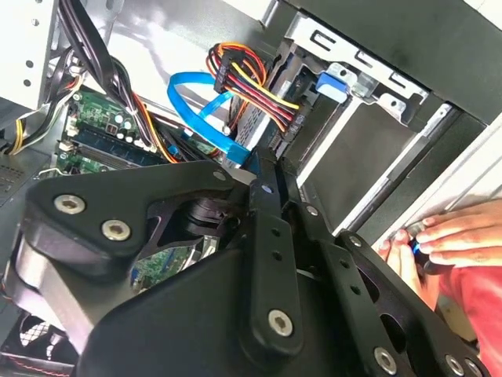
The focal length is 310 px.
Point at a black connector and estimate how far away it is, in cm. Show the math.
Location: (230, 56)
Opposite edges: (216, 91), (236, 50)
Size in pixels = sqrt((236 - 216)^2 + (91 - 50)^2) = 46 px
Actual size: about 2.5 cm
Depth = focal length * actual size / size in pixels = 310 * 2.5 / 46 = 16.8 cm
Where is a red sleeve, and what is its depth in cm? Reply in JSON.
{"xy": [474, 287], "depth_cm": 59.1}
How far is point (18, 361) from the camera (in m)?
0.300
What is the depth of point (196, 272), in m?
0.077
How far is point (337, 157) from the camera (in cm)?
28.9
